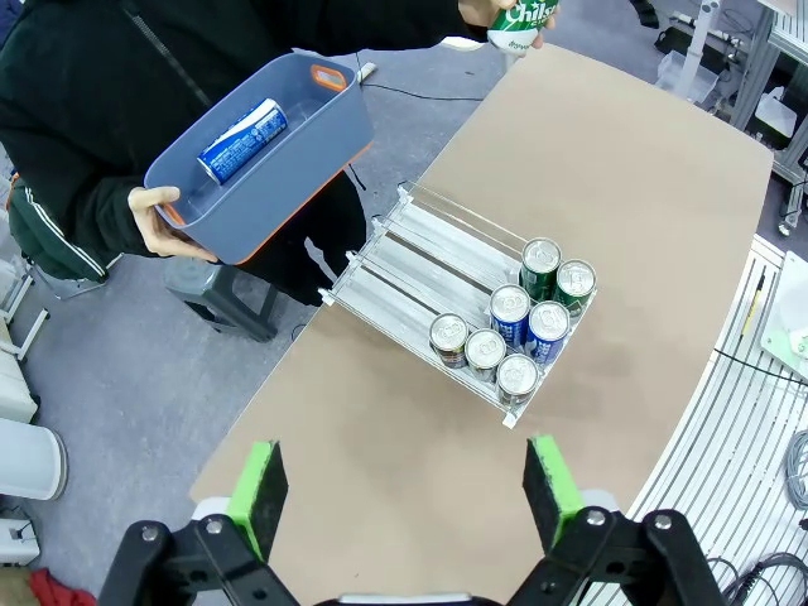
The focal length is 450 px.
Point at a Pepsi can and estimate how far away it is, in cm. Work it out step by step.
Pixel: (548, 325)
Edges: (528, 330), (566, 335)
Size in pixels = sqrt((566 - 528)^2 + (335 - 330)^2) = 38 px
Physical size ≈ 4.8 cm
Depth = focal length * physical size / size in pixels = 450 * 4.8 / 38 = 56.8 cm
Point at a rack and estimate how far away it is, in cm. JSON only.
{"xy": [433, 259], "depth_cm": 75.4}
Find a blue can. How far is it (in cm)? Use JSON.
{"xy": [261, 123], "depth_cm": 57.6}
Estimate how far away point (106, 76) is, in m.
0.485
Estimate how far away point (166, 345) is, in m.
1.872
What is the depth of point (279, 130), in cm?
60.1
